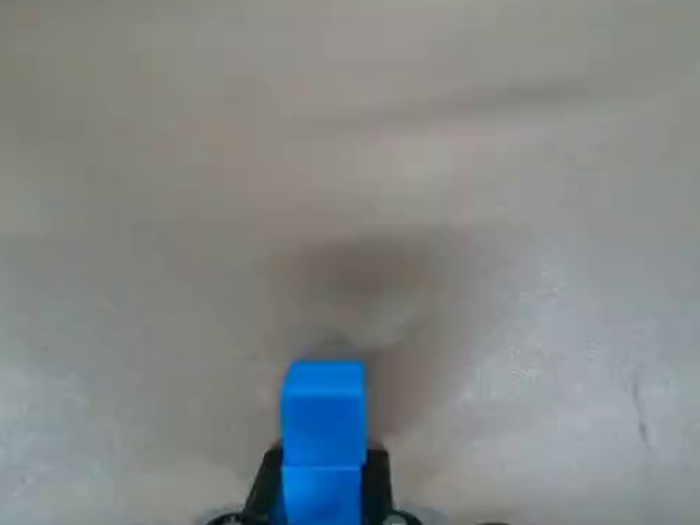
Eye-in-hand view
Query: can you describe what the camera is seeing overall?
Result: a bright blue blocky piece sticks up from the bottom edge, with black parts on either side of it. behind it is a plain, blurry beige-grey surface with some soft shadows. nothing else stands out in view.
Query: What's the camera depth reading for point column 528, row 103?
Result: 0.134 metres
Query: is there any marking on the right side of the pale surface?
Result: a thin dark scuff or line
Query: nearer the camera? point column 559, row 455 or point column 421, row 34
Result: point column 421, row 34
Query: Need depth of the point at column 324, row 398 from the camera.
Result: 0.133 metres
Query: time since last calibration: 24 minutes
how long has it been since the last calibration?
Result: it's been 24 minutes since the last calibration.
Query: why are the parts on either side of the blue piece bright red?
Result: they aren't red, they're black
